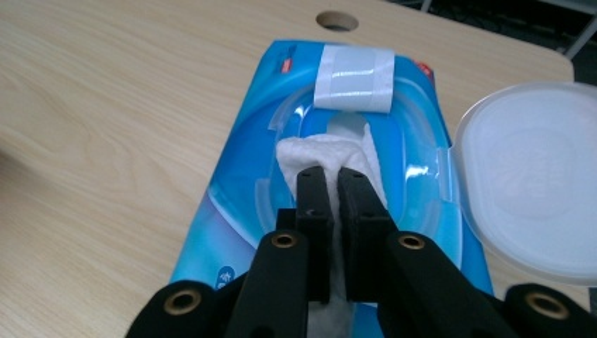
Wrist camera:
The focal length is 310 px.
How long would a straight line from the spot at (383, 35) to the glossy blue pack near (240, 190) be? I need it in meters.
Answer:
approx 0.283 m
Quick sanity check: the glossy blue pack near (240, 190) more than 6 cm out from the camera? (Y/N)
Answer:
Y
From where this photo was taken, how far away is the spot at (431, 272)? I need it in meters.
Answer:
It's about 0.059 m away.
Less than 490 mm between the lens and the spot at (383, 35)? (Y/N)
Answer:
Y
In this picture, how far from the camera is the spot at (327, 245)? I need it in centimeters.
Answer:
Its depth is about 7.5 cm.
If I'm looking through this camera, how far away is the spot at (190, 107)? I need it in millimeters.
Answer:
Somewhere near 248 mm.
